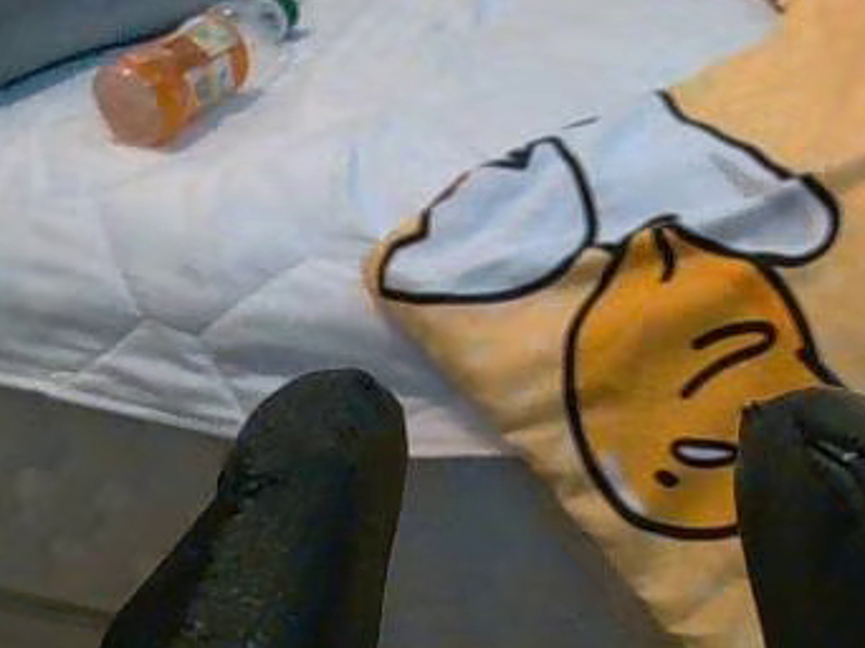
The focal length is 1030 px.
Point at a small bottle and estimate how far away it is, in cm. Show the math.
Location: (223, 51)
Opposite edges: (180, 28), (224, 99)
Size in the image = √((224 − 180)² + (99 − 28)²) = 84 px
Actual size ≈ 4.9 cm
Depth = focal length × actual size / size in the image = 1030 × 4.9 / 84 = 60.1 cm
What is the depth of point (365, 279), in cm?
51.0
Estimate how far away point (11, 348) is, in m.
0.595
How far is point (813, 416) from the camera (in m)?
0.089
